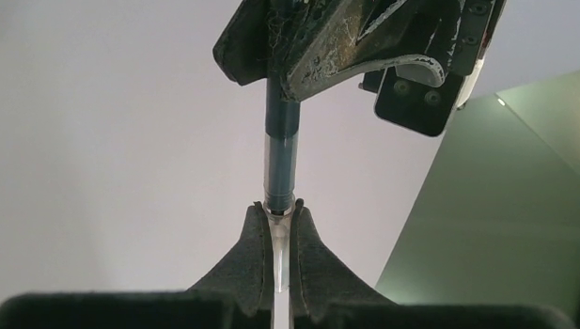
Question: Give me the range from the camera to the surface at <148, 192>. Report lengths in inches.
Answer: 30.2

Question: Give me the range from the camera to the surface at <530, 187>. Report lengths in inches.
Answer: 48.0

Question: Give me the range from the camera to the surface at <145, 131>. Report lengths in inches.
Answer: 30.3

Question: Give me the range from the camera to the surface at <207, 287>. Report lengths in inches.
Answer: 3.1

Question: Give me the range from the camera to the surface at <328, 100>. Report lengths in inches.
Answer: 35.7

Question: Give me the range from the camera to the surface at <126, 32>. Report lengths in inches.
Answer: 30.1

